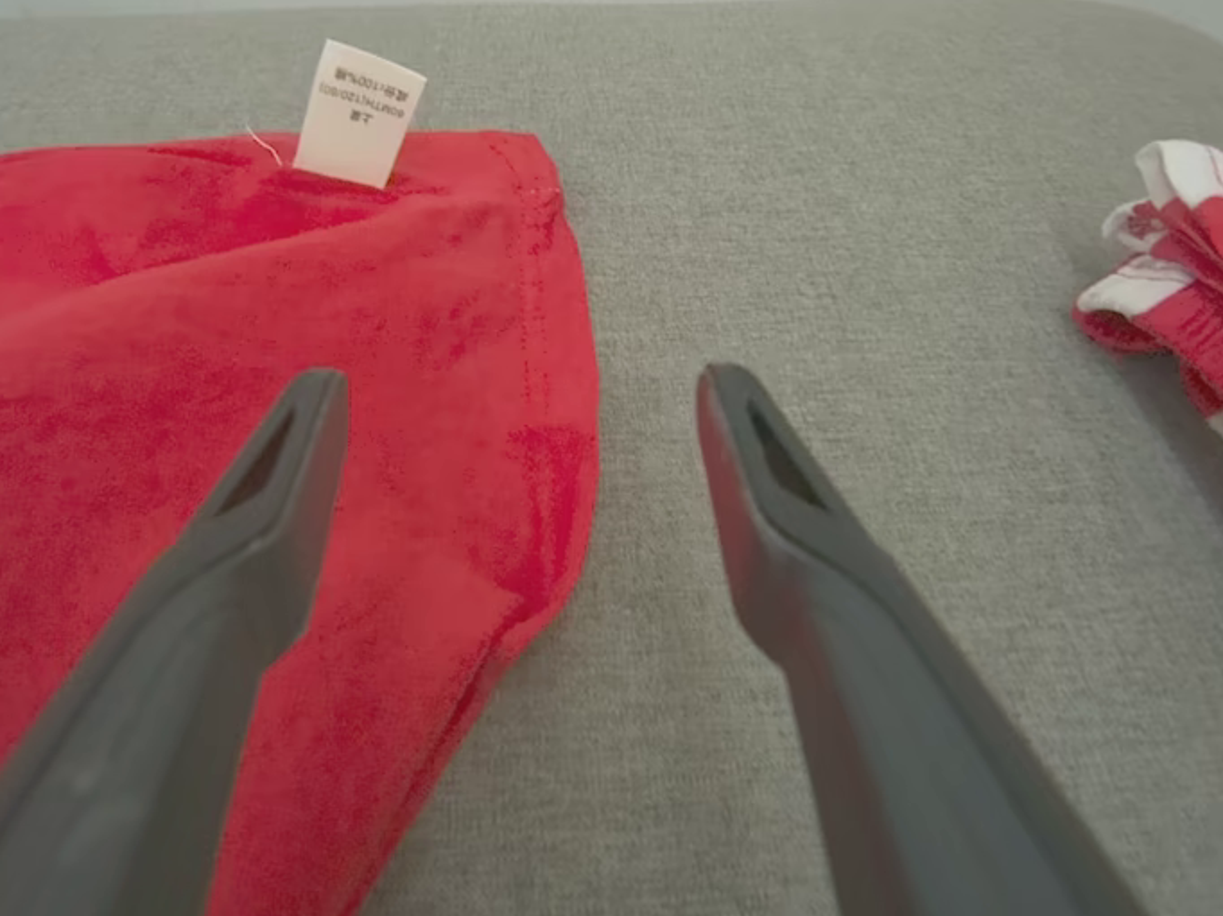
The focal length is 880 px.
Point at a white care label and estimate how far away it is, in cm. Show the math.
Location: (361, 92)
Edges: (336, 177), (376, 58)
Span in pixels = √((376 - 336)² + (177 - 58)²) = 126 px
Actual span ≈ 3.3 cm
Depth = focal length × actual span / span in pixels = 880 × 3.3 / 126 = 23.0 cm
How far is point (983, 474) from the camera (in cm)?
19.5
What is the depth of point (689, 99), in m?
0.297
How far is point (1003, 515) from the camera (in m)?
0.189
